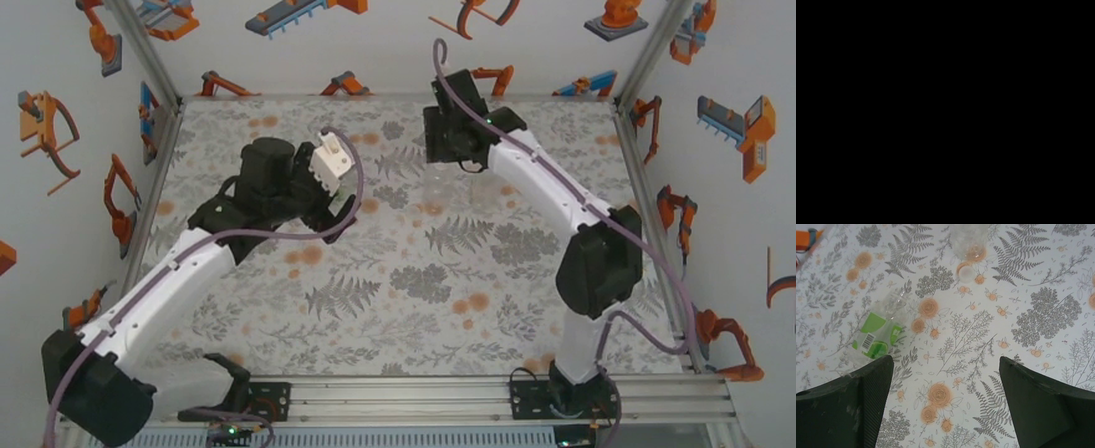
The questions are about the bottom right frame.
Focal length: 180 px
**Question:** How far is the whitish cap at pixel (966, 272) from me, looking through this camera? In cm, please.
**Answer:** 36.9

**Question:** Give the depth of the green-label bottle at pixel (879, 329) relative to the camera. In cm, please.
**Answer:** 32.3

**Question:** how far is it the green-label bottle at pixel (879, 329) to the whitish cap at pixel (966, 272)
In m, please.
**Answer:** 0.203

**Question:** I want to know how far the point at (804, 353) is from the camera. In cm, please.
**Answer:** 40.9

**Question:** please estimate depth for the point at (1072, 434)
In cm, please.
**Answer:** 6.6

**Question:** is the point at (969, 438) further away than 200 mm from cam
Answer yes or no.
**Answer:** Yes

